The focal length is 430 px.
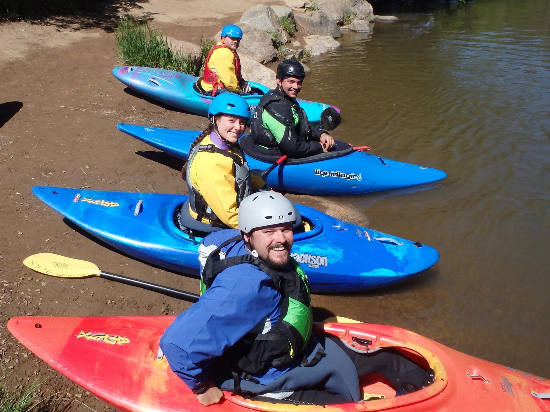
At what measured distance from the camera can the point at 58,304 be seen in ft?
10.6

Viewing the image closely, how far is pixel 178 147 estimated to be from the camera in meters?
5.17

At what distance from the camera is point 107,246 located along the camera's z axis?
393 cm

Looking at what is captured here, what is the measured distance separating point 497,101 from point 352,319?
249 inches

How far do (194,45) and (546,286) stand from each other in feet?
24.2

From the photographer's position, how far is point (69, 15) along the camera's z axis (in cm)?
968

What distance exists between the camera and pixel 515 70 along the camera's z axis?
946 centimetres

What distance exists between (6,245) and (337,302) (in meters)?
2.91

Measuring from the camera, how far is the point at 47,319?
2697mm

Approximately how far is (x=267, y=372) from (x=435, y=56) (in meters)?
10.8

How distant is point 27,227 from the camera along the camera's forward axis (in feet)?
12.9

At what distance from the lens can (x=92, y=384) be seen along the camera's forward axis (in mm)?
2311

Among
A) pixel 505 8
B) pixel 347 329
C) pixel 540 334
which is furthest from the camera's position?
pixel 505 8

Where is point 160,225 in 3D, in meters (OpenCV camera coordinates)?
(-0.98, 0.17, 3.67)

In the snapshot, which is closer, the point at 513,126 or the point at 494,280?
the point at 494,280

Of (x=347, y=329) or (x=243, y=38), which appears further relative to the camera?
(x=243, y=38)

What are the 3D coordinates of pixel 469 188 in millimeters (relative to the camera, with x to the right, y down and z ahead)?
(2505, -226, 5494)

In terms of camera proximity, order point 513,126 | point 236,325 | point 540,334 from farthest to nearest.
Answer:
point 513,126 → point 540,334 → point 236,325

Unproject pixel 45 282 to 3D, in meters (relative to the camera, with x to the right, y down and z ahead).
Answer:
(-1.81, 0.60, 3.38)

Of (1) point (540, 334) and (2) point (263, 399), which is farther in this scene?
(1) point (540, 334)

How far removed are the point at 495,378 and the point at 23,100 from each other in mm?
6804

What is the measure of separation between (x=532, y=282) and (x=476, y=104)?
485 cm

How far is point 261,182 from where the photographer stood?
11.9ft
